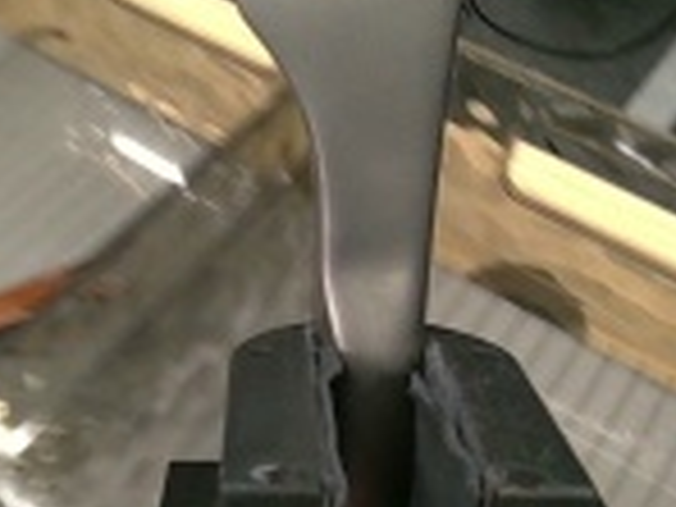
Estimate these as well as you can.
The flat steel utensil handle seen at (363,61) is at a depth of 0.083 m.
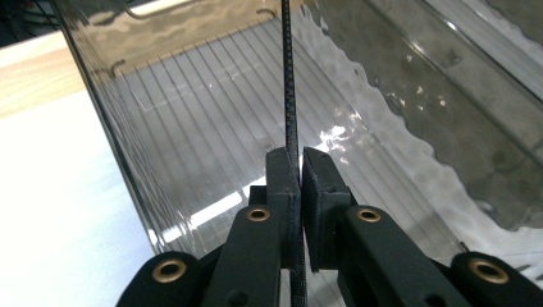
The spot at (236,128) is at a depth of 0.203 m.
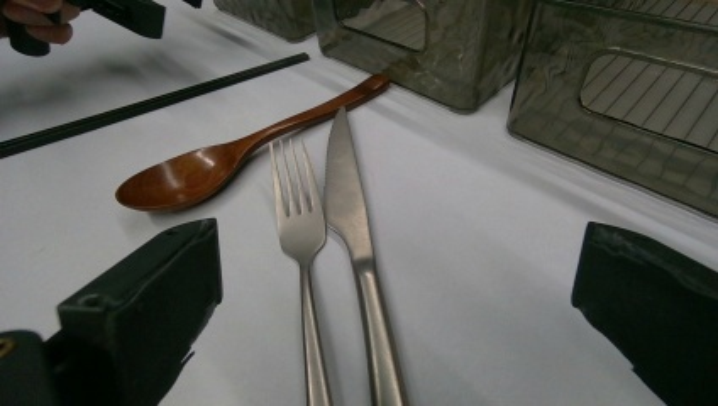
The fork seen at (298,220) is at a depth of 0.188 m.
